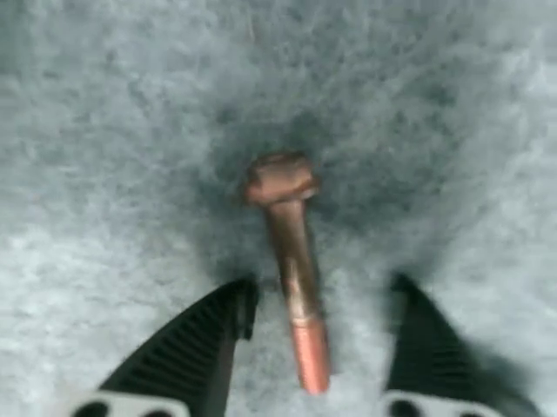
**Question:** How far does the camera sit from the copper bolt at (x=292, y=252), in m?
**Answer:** 0.109 meters

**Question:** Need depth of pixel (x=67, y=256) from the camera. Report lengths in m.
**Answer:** 0.116 meters

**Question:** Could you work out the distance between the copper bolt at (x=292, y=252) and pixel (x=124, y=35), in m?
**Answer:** 0.070 meters

